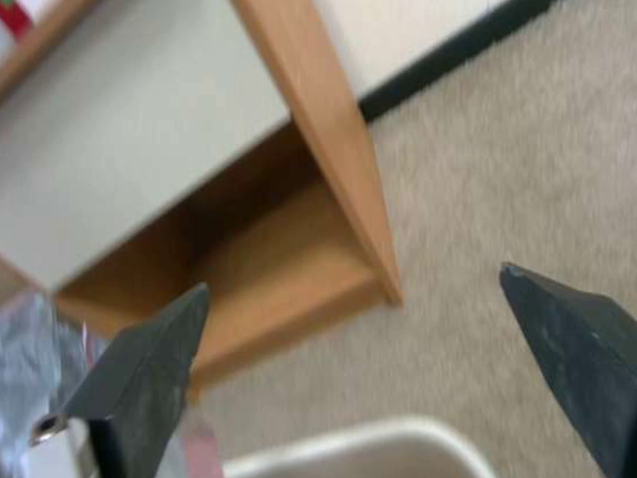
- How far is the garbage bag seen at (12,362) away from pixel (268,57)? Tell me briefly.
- ~0.728m
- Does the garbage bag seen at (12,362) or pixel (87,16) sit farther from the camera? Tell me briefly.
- The farther one is the garbage bag seen at (12,362).
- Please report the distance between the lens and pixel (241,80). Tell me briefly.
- Roughly 0.366m.
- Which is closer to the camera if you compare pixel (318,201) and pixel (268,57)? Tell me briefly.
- Pixel (268,57) is in front.
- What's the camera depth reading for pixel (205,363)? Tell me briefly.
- Close to 0.655m.
